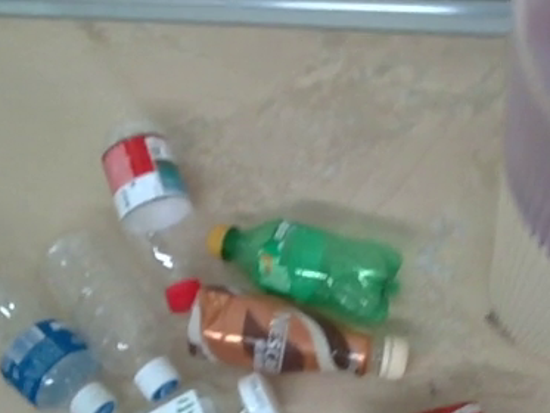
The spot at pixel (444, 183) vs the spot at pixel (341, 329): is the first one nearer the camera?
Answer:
no
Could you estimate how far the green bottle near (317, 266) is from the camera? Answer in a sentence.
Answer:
The depth is 43.3 cm.
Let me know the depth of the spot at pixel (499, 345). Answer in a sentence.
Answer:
I'd say 43.3 cm.
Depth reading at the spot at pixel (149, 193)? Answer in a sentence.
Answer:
It's 48.5 cm away.
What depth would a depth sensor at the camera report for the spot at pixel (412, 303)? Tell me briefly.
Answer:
Around 46.1 cm.
